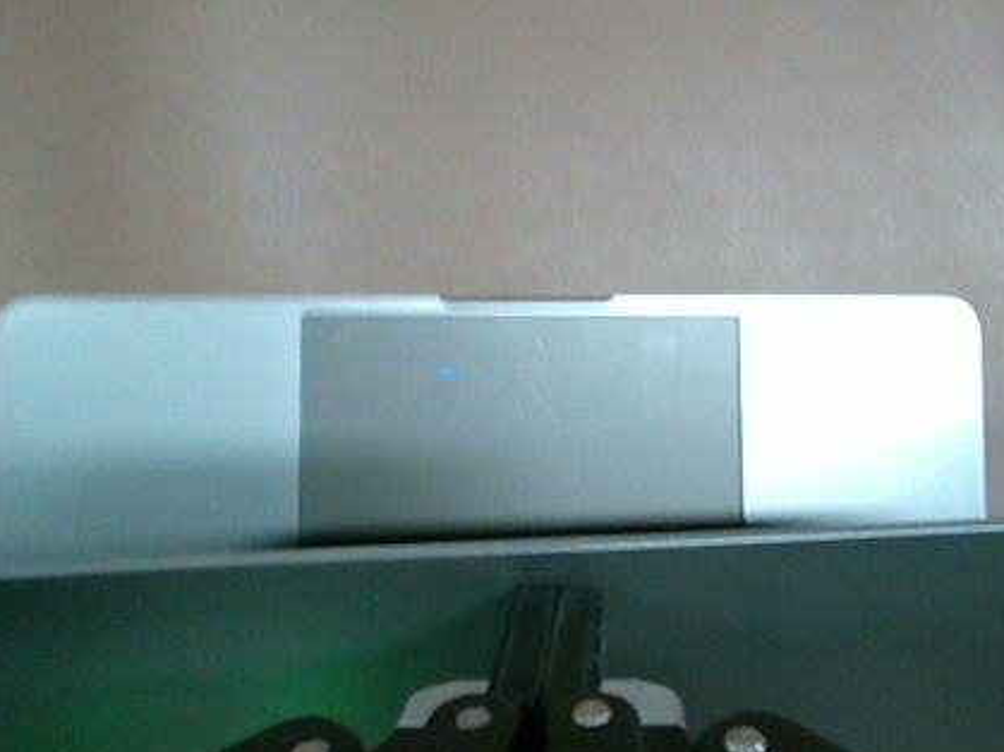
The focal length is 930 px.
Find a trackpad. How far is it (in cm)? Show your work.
Location: (523, 422)
Edge pixels: (303, 429), (739, 421)
Size in the image = √((739 − 303)² + (429 − 421)²) = 436 px
Physical size ≈ 13.5 cm
Depth = focal length × physical size ÷ size in the image = 930 × 13.5 ÷ 436 = 28.8 cm
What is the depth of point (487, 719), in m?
0.116
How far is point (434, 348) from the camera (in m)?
0.286
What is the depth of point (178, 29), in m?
0.286
